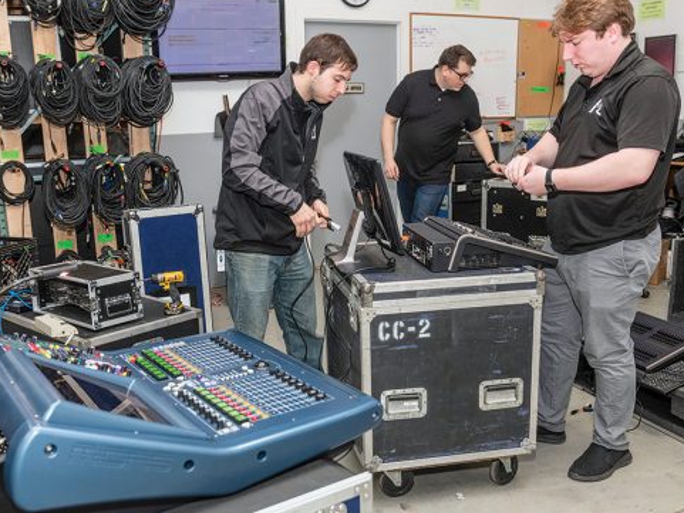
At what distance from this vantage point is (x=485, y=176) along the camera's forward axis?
5.80 metres

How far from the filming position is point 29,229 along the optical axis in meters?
4.28

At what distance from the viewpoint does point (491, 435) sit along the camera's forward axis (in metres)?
2.37

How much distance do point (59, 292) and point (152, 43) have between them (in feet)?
8.77

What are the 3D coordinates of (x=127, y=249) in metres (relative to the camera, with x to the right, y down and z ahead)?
(-1.23, -0.04, 3.91)

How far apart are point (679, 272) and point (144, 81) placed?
3374 millimetres

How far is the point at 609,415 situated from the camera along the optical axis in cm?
249

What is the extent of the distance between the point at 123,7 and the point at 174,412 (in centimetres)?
348

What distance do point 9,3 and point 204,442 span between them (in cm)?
425

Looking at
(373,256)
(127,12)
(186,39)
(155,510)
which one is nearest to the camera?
(155,510)

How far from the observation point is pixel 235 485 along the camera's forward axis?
1162 mm

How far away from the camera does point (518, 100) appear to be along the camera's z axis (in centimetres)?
644

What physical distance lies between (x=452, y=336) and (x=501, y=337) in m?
0.17

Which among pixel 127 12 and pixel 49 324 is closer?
pixel 49 324

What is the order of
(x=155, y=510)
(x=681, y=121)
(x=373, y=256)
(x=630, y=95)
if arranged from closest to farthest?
(x=155, y=510) < (x=630, y=95) < (x=373, y=256) < (x=681, y=121)

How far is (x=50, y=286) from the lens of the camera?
262cm

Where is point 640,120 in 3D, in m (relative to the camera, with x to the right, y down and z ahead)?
(0.94, -0.43, 2.14)

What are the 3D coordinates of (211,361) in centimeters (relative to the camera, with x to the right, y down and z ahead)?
(-29, 24, 153)

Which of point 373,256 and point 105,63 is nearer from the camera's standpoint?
point 373,256

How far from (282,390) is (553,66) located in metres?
6.00

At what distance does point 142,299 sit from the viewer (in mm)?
2829

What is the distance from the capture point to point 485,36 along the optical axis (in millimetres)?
6128

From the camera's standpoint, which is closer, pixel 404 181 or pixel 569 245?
pixel 569 245
